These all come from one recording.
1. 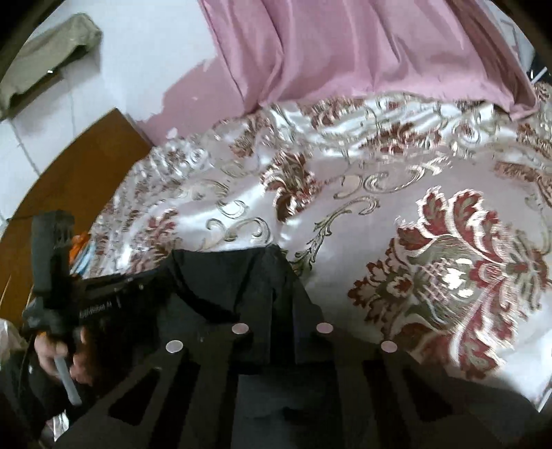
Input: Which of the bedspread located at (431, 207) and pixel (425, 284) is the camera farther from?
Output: bedspread located at (431, 207)
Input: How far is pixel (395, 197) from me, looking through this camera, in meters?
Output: 0.180
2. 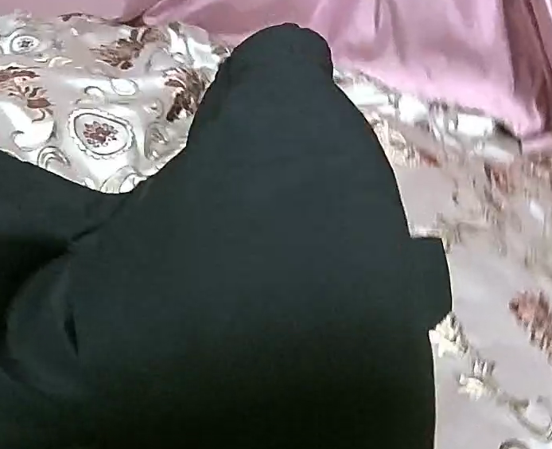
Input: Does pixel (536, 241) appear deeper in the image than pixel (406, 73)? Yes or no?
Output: no
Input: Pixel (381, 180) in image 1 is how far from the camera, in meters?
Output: 0.210
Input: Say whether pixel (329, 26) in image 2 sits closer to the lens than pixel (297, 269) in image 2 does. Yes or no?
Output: no
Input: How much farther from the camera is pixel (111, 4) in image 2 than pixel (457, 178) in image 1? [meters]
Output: 1.000
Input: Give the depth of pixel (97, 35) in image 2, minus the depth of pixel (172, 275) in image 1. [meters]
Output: 0.694
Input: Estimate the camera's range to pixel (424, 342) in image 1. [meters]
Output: 0.103
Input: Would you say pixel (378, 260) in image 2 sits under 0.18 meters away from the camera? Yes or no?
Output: yes
